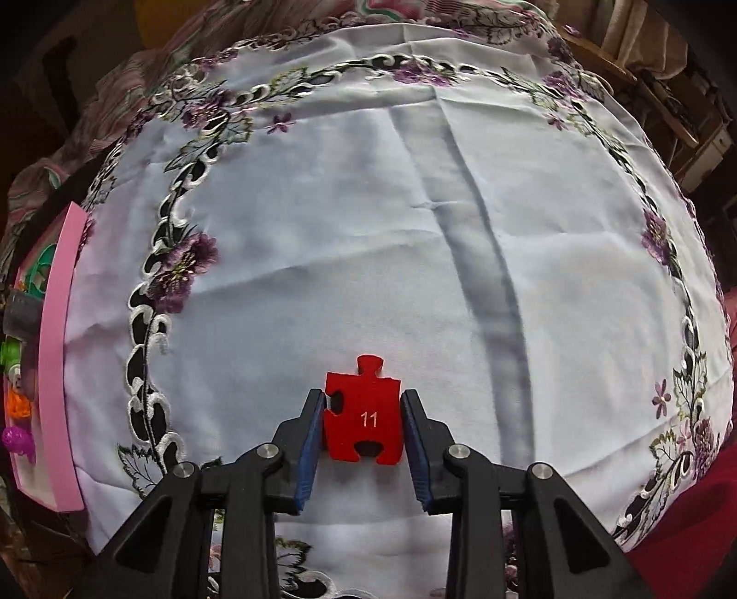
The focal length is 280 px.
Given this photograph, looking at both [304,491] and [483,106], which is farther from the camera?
[483,106]

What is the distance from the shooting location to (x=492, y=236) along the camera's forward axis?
14.6 cm

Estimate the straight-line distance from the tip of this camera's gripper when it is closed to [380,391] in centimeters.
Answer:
1.9

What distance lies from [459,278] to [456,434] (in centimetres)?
7.9

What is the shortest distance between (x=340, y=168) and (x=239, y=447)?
178mm

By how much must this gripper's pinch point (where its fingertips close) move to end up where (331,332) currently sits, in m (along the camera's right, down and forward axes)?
(-0.016, -0.031, 0.010)

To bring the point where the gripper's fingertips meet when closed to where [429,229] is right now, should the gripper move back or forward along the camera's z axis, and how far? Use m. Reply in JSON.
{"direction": "forward", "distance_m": 0.023}

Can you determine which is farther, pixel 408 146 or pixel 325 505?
pixel 408 146

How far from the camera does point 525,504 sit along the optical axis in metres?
0.060

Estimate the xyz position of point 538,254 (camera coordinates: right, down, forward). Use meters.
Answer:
(0.105, -0.041, 0.143)

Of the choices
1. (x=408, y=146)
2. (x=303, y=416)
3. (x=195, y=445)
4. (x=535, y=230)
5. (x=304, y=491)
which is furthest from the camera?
(x=408, y=146)

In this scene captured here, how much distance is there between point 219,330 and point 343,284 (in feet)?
0.241

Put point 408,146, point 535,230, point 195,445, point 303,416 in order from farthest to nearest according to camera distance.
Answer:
point 408,146
point 535,230
point 195,445
point 303,416

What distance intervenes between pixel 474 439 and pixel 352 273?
0.104 metres

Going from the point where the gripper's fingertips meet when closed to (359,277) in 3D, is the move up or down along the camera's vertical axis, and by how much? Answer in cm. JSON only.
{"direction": "up", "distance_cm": 6.0}

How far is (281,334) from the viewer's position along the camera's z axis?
141 millimetres

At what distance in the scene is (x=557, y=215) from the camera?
150 mm

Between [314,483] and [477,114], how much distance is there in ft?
0.936

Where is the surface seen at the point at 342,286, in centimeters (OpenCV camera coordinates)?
(-1.0, -1.9, 14.6)

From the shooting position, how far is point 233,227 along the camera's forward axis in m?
0.162

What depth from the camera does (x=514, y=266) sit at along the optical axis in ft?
0.461

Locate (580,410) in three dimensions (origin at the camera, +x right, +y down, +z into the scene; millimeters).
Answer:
(121, 49, 117)

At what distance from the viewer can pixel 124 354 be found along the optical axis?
0.469 ft

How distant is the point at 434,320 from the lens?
5.42 inches

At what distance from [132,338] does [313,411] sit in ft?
0.483

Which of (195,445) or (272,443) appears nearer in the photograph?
(272,443)

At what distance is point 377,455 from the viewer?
0.396 ft
